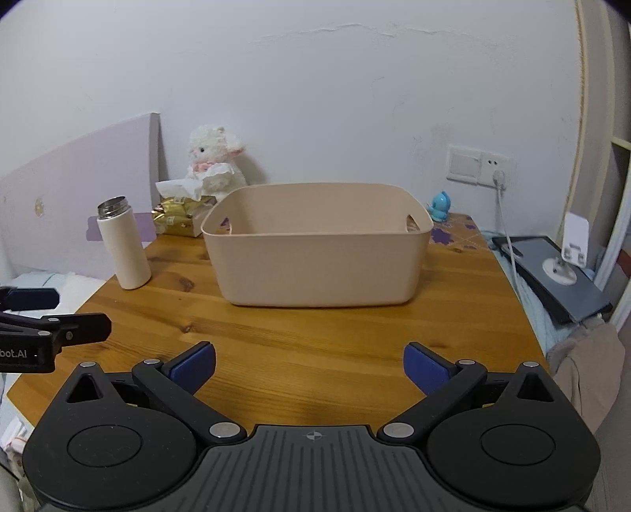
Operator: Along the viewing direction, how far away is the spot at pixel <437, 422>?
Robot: 5.9 centimetres
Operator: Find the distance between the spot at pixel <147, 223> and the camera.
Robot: 77.6 centimetres
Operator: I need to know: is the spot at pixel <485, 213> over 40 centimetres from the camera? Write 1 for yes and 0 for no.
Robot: 1
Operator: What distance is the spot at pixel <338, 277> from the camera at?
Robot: 35.9 centimetres
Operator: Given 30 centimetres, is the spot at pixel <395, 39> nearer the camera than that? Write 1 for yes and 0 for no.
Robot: 0
